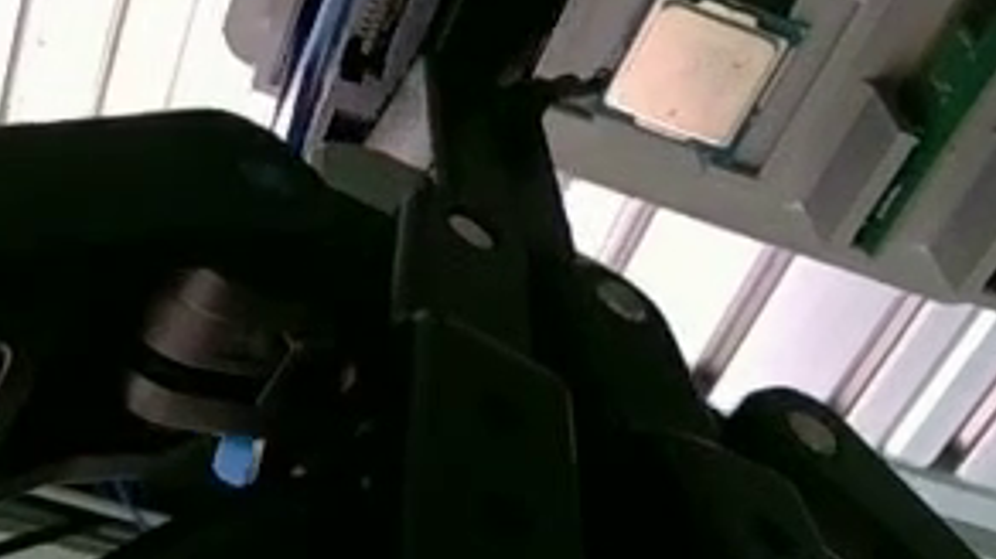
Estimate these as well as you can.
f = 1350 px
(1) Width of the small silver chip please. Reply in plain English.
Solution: Looks like 3.3 cm.
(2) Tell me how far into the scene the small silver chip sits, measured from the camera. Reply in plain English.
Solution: It's 30.4 cm away.
